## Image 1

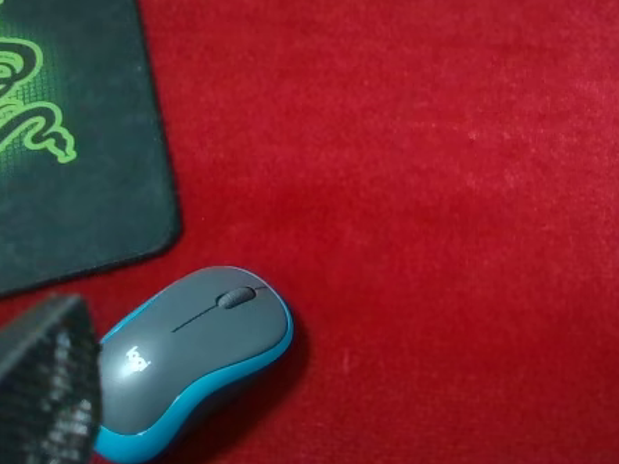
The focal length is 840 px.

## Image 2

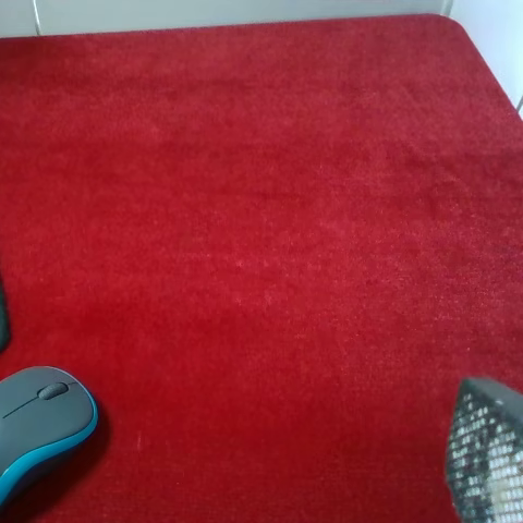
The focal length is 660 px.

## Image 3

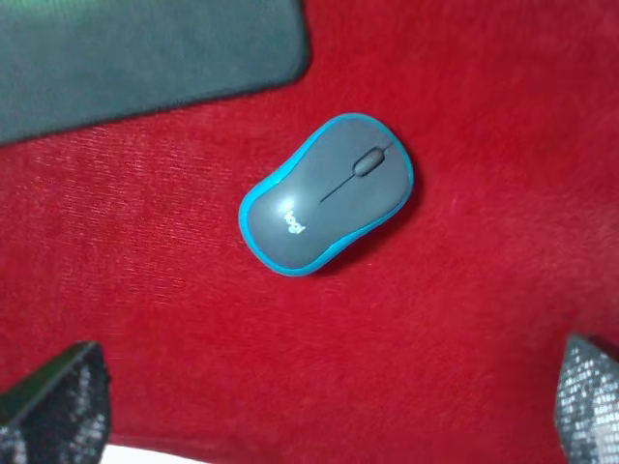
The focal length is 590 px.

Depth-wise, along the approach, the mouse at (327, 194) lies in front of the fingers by 17.9 centimeters.
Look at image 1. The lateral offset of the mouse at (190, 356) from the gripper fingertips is 7.9 centimeters left.
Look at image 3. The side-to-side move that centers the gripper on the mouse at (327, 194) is 1.1 centimeters right.
